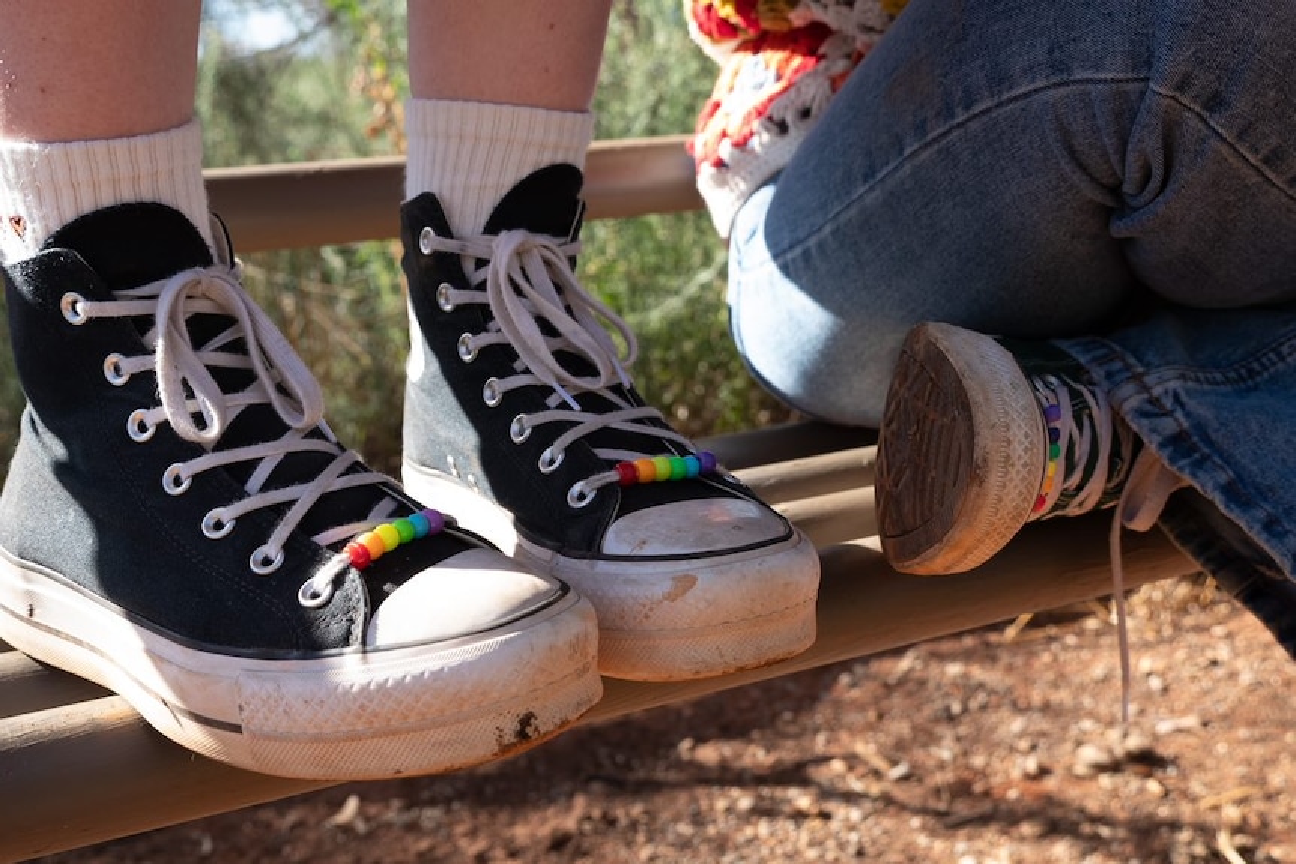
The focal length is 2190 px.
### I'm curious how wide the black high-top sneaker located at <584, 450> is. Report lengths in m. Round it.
0.09 m

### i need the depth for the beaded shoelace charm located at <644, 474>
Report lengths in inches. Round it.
34 in

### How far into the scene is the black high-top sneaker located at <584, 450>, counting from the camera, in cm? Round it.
87 cm

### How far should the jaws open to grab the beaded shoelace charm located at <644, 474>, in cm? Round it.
1 cm

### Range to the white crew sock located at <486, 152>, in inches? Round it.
36 in

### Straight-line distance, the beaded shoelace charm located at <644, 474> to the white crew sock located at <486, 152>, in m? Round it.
0.15 m

